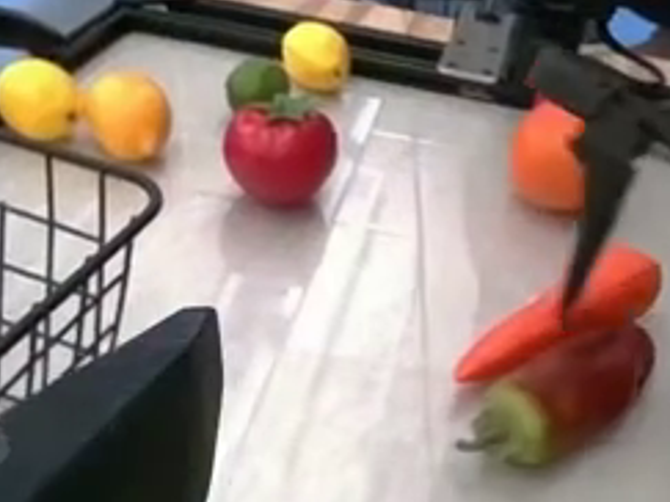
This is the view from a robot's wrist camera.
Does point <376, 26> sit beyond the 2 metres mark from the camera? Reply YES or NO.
NO
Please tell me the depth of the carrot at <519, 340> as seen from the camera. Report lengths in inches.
17.7 inches
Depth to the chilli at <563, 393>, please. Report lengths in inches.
16.3 inches
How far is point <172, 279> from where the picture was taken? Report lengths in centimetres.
50.4 centimetres
